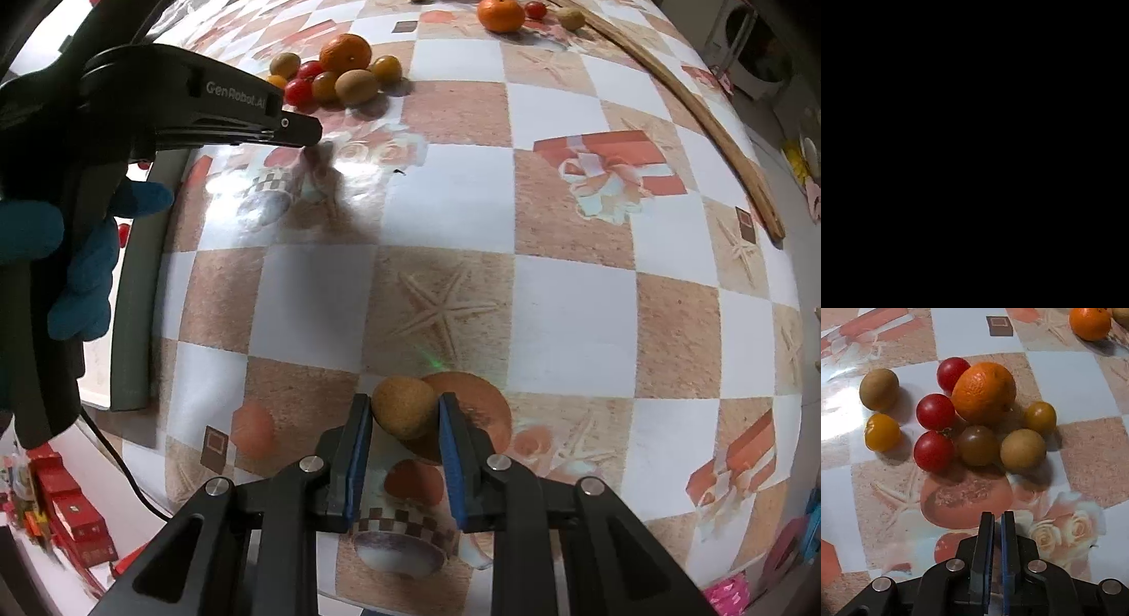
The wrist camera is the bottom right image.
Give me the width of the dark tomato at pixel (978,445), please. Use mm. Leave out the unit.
24

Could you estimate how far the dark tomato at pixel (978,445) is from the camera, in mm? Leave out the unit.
124

